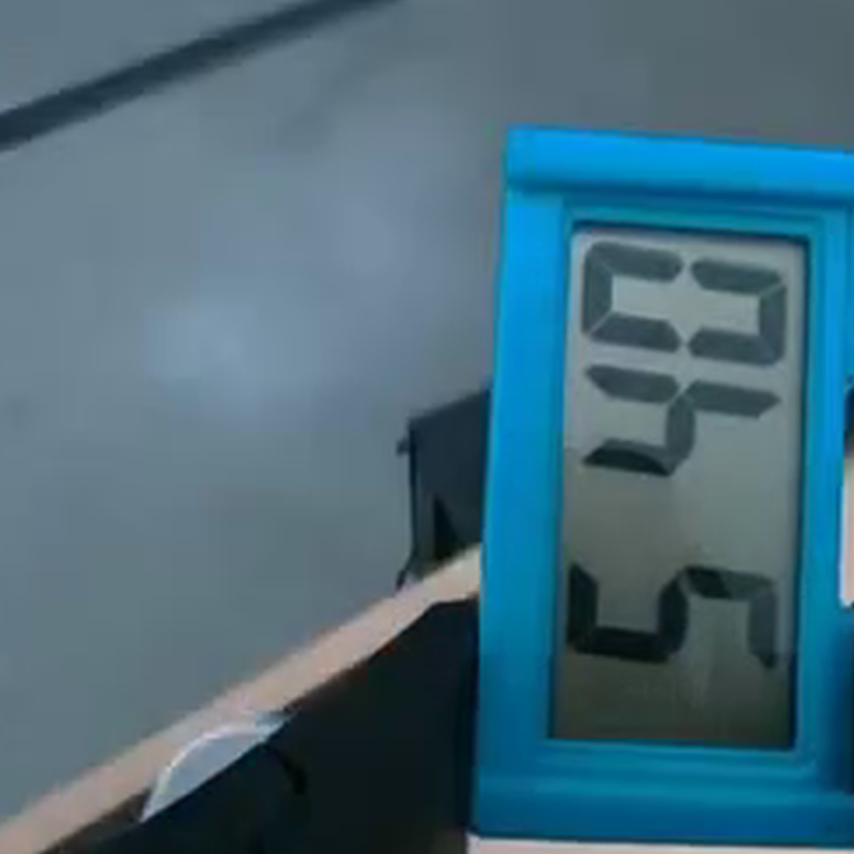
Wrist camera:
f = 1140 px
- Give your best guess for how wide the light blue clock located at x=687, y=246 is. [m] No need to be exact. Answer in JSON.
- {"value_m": 0.03}
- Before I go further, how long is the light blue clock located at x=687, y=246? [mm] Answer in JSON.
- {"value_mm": 61}
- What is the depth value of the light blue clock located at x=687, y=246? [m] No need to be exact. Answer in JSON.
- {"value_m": 0.10}
